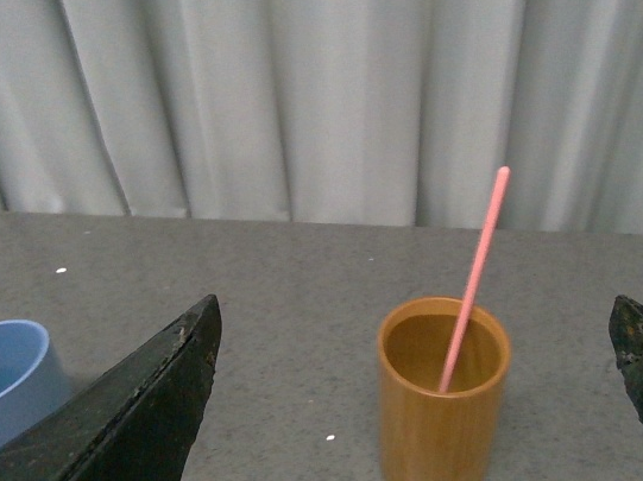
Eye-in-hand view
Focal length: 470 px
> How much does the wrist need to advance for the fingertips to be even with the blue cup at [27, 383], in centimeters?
12.1 cm
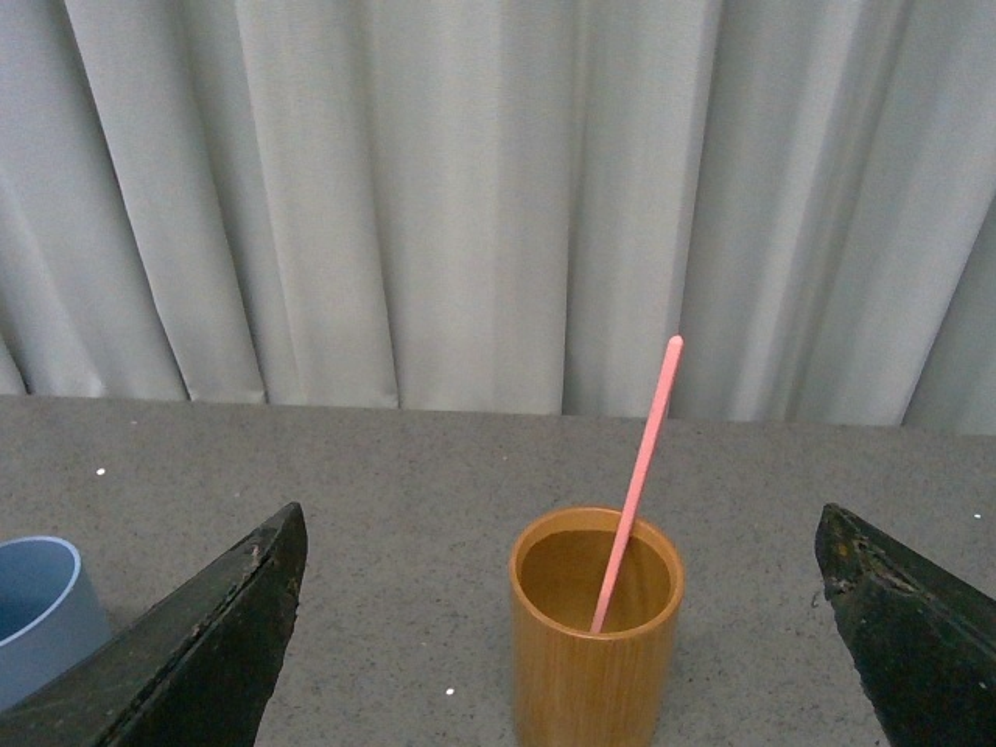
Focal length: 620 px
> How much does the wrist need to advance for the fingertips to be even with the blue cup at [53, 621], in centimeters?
12.8 cm
